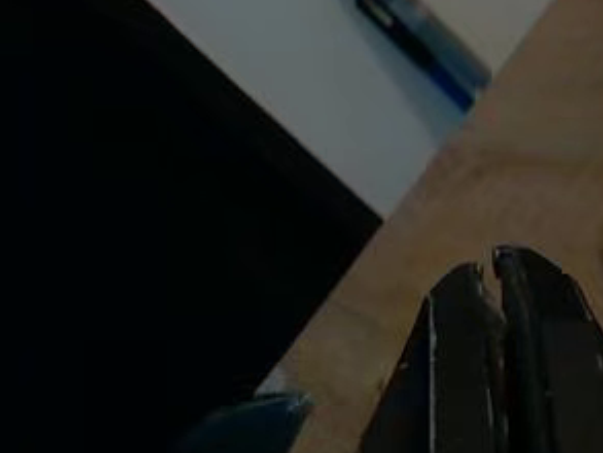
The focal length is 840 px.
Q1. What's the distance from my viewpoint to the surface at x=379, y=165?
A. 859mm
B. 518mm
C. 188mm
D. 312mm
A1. A

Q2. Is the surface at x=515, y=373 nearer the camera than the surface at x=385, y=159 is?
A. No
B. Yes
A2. B

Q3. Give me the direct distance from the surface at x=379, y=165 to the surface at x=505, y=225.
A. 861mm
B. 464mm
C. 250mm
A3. B

